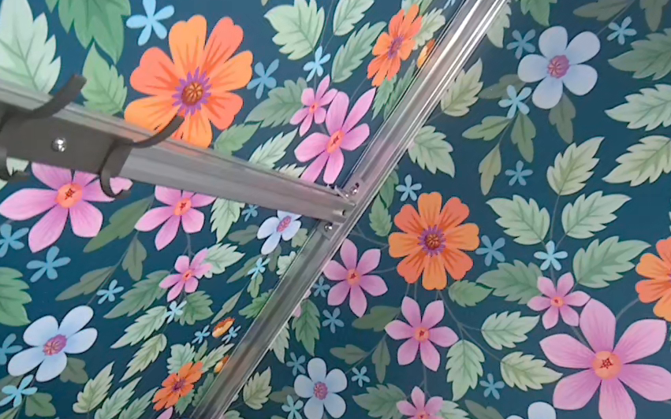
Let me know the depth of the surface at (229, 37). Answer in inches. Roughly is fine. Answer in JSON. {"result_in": 17}
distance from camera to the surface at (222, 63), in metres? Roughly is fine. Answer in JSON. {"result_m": 0.44}
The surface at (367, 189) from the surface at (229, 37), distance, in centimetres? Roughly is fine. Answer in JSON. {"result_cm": 34}
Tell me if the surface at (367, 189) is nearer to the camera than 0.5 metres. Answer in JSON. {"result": false}
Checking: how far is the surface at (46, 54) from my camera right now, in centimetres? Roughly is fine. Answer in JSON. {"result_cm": 33}
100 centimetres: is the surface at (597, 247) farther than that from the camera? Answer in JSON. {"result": false}
